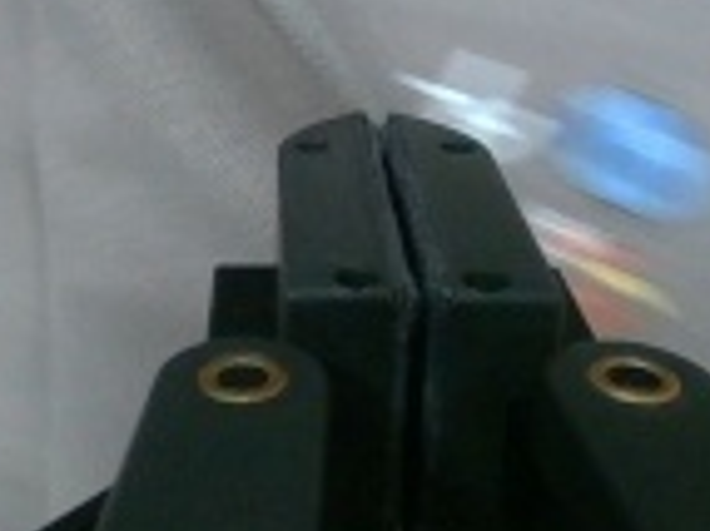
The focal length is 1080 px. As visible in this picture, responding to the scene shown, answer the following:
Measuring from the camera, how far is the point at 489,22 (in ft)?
0.431

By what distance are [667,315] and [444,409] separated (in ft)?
0.131

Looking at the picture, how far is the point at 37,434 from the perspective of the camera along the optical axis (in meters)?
0.102

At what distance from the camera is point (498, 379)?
78 millimetres

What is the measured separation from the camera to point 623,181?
11.8cm

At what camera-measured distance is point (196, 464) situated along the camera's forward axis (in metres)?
0.064

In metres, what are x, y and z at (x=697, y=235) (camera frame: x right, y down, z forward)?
(0.035, -0.003, 0.116)

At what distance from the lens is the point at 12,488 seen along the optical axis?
0.099m

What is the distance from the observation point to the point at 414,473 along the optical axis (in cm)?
8.2

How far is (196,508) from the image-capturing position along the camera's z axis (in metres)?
0.061

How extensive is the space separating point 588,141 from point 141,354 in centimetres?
5.4

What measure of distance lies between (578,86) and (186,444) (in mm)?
76

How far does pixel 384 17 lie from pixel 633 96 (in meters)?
0.031

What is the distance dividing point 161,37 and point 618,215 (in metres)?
0.057

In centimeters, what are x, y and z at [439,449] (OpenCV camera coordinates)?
(0.6, 1.3, 7.9)

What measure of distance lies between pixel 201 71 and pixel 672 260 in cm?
5.6

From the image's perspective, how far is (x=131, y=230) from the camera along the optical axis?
114 millimetres

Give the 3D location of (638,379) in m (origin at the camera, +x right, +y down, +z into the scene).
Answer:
(0.019, 0.007, 0.075)
